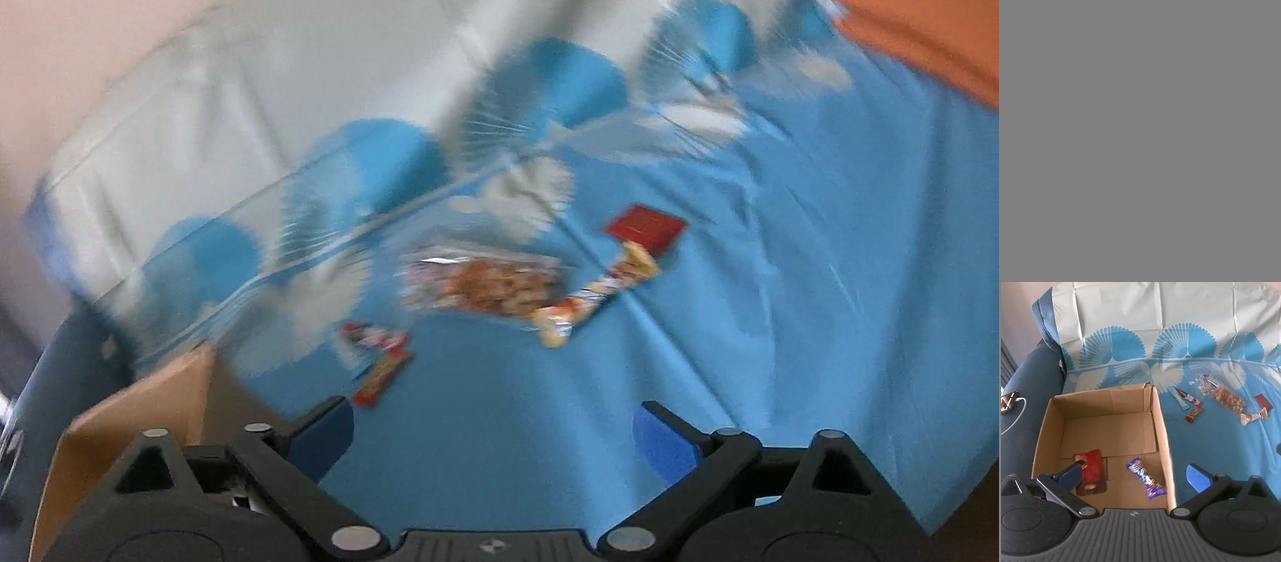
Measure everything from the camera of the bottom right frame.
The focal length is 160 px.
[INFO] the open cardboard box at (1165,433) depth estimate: 31.5 cm
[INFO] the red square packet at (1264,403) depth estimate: 48.4 cm
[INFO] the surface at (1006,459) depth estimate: 28.2 cm
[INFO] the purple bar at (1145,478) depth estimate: 33.0 cm
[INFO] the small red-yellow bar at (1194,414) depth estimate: 47.7 cm
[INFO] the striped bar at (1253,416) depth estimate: 43.8 cm
